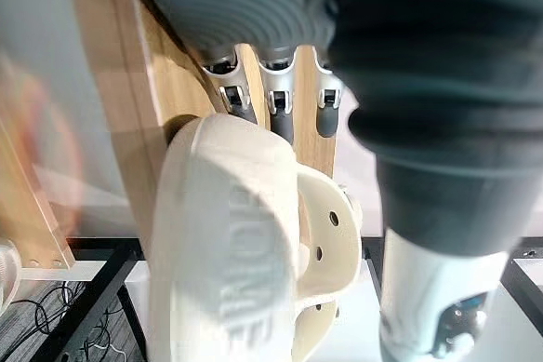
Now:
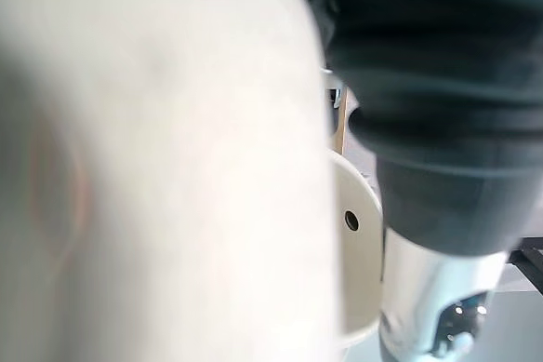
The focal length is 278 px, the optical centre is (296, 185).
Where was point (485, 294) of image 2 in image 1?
on the gripper
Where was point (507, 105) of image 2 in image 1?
on the gripper
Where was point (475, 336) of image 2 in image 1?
on the gripper
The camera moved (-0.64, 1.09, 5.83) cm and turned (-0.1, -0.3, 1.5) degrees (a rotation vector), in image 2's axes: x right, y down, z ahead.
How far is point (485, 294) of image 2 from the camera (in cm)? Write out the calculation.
Match in image 1: it moves with the camera, so can't triangulate
Depth ≈ 8.7 cm
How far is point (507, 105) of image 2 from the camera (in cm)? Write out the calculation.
Match in image 1: it moves with the camera, so can't triangulate
Depth ≈ 5.2 cm
